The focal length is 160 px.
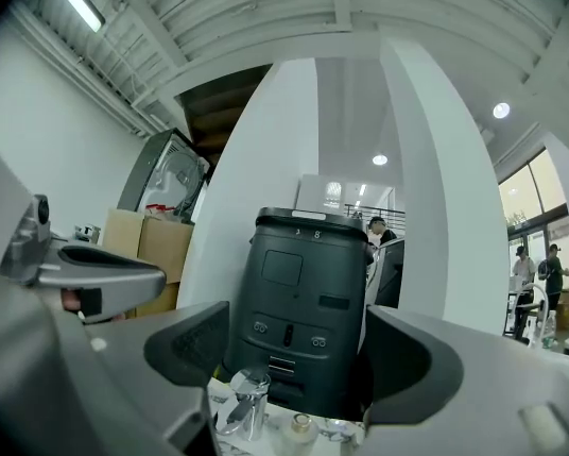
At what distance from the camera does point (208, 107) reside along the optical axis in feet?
5.398

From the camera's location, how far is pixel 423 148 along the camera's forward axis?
350mm

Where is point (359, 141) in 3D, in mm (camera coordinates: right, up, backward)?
(2330, 2751, -4450)

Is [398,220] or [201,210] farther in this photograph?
[398,220]

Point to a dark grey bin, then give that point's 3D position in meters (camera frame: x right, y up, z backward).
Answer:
(303,302), at (0.067, -0.278, -0.567)

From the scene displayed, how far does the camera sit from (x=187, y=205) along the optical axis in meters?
1.461

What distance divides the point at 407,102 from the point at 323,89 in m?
4.309

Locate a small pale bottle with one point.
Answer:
[297, 436]

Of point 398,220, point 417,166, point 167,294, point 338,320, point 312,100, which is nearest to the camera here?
point 417,166

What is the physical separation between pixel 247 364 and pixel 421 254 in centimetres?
73.3

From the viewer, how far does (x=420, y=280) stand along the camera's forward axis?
319mm

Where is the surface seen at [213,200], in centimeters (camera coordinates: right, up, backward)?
(-32.4, 12.6, -71.1)

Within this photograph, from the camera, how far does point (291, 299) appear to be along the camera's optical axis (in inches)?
22.82

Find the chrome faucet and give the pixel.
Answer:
(243, 398)

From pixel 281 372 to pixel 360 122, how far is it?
212.79 inches

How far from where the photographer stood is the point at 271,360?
1.712 feet

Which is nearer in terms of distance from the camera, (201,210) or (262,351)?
(262,351)

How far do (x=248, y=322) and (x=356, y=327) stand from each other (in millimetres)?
426

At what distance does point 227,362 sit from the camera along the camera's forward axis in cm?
57.9

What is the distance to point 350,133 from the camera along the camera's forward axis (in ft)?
14.096
